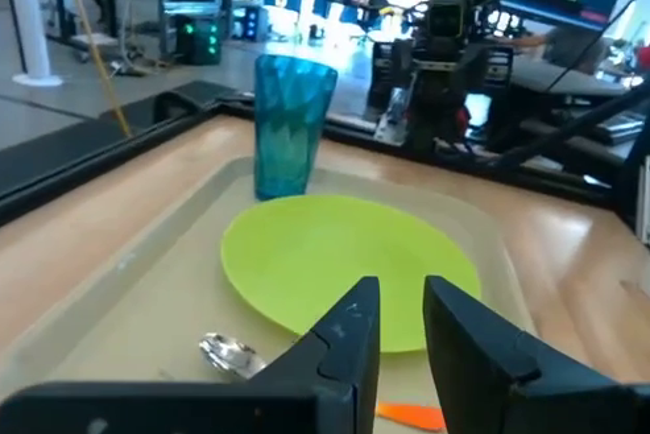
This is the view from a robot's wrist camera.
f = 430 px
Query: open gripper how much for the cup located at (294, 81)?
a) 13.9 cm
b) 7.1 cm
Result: b
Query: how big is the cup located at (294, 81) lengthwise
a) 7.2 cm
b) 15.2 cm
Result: b
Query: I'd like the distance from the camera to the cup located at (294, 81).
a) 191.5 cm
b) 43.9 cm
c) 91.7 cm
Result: b
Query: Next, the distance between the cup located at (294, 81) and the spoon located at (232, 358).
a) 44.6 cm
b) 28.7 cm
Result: b
